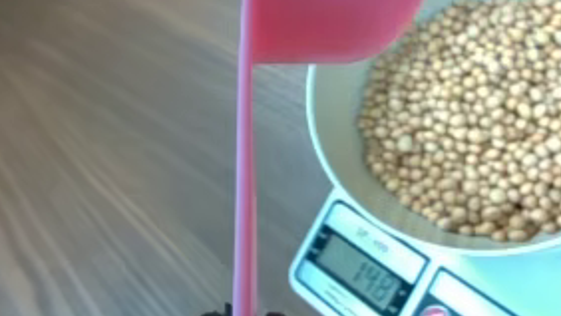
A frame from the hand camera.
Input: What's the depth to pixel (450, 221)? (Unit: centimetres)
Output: 31
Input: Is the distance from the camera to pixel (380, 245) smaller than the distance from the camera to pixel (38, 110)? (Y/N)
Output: Y
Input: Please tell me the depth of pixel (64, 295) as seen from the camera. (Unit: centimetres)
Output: 51
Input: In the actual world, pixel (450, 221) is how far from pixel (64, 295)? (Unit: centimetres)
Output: 33
